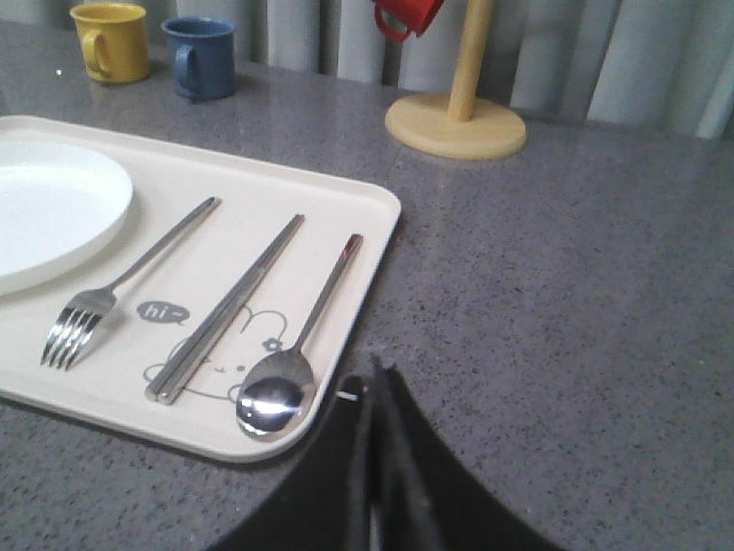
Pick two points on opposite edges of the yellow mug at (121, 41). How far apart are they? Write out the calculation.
Physical size ≈ 6.9 cm
Opposite edges: (81, 45), (146, 39)
Size in pixels = √((146 − 81)² + (45 − 39)²) = 65 px
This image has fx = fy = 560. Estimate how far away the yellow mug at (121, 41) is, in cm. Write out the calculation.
Depth = focal length × physical size ÷ size in pixels = 560 × 6.9 ÷ 65 = 59.4 cm
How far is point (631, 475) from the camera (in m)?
0.273
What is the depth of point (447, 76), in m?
0.682
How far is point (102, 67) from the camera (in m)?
0.614
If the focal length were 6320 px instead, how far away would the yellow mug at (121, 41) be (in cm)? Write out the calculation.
Depth = focal length × physical size ÷ size in pixels = 6320 × 6.9 ÷ 65 = 670.9 cm
